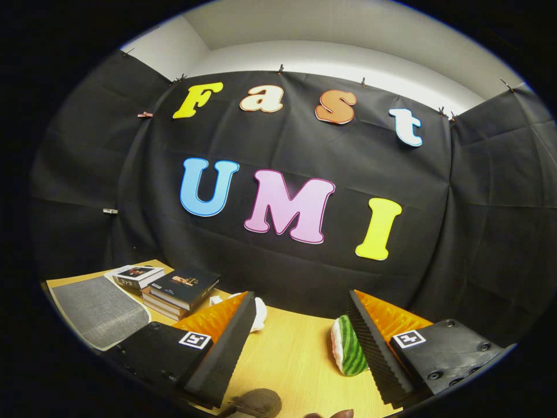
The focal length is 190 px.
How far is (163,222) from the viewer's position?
0.902m

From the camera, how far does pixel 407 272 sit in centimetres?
74.6

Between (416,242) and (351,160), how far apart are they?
0.573 m

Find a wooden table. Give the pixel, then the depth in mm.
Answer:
(289,354), 386 mm

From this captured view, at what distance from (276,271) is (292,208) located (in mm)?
335

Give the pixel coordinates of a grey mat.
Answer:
[98, 310]

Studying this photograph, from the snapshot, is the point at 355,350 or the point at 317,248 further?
the point at 317,248

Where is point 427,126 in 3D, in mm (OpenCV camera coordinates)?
(837, -580, 755)

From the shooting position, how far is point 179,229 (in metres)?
0.896

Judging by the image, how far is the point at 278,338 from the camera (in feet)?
1.527

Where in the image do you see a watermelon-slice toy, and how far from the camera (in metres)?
(348, 348), 0.309 metres

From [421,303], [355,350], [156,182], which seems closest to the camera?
[355,350]

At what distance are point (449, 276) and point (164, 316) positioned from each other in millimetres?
1235

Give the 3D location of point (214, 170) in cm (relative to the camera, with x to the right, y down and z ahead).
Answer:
(-32.1, -21.8, 89.2)

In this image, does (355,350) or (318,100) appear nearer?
(355,350)

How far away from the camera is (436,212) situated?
740 millimetres

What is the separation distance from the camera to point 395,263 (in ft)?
2.484

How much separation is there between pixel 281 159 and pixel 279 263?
53.9 centimetres

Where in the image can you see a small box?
(133, 275)

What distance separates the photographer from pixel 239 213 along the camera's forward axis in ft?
2.825

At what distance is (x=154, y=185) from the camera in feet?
3.041
